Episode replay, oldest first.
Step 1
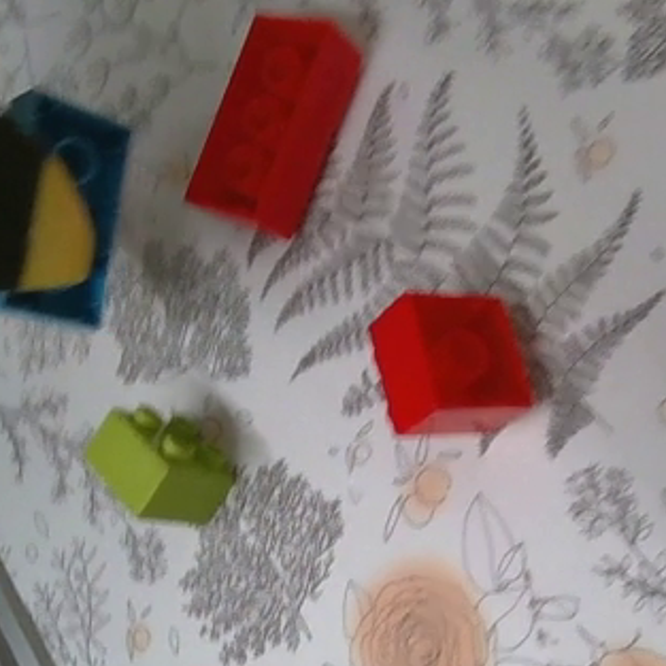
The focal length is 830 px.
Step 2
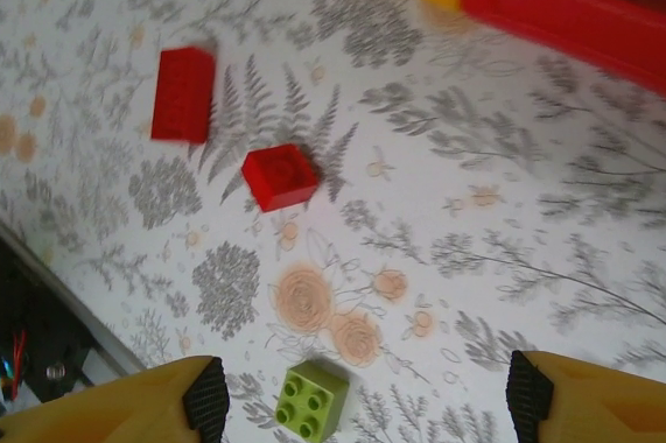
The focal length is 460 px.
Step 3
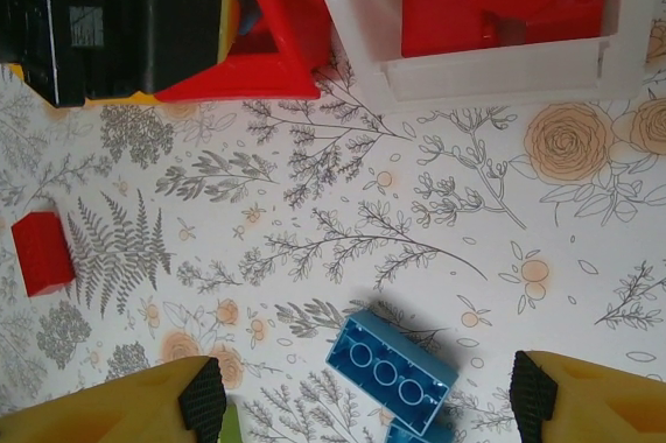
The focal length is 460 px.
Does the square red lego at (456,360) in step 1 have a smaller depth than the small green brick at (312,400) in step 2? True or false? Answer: True.
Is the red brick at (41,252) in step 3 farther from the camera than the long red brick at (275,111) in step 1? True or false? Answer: True.
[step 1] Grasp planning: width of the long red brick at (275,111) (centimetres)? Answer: 3.7 cm.
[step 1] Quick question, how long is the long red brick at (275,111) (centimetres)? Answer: 6.5 cm.
